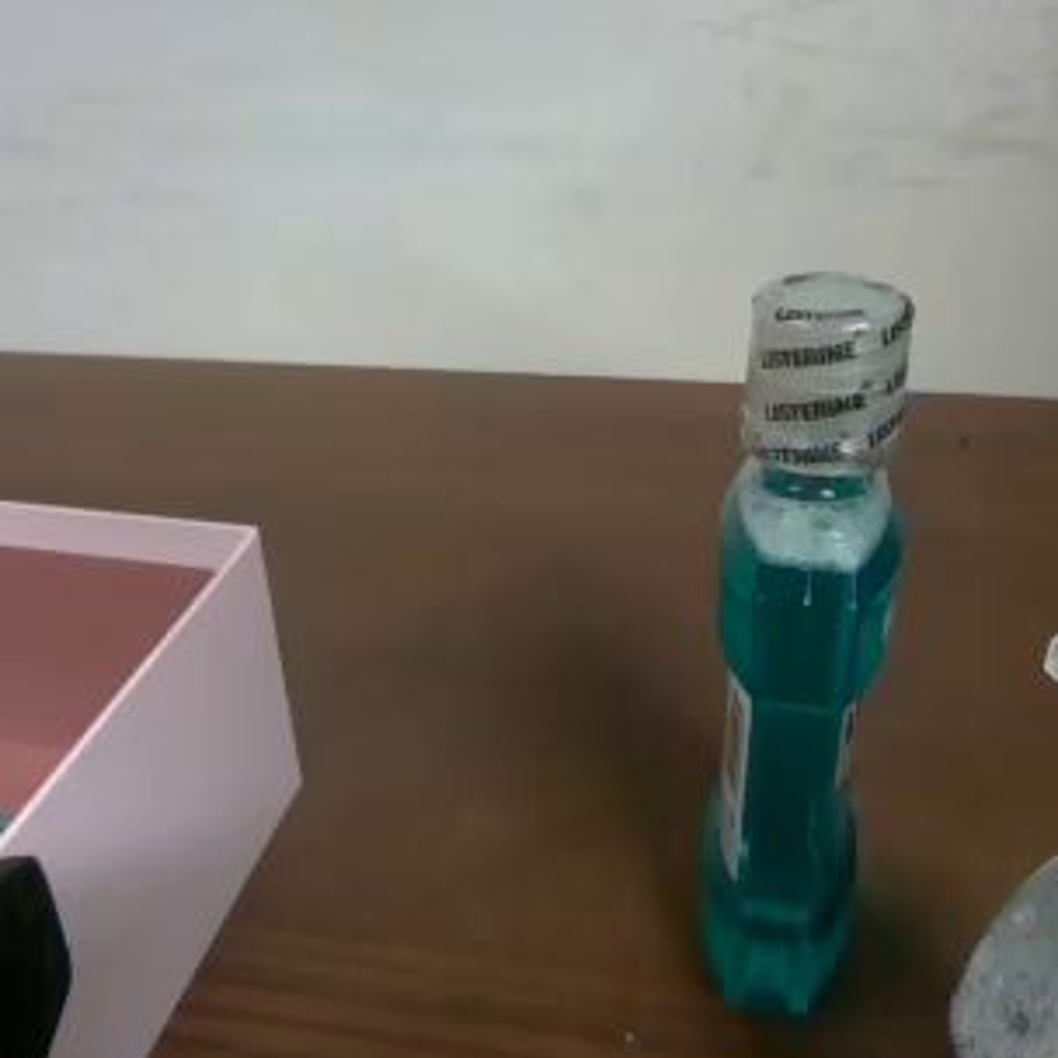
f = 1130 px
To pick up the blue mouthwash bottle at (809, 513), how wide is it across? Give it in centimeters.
3.2
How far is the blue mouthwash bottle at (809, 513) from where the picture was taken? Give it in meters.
0.217
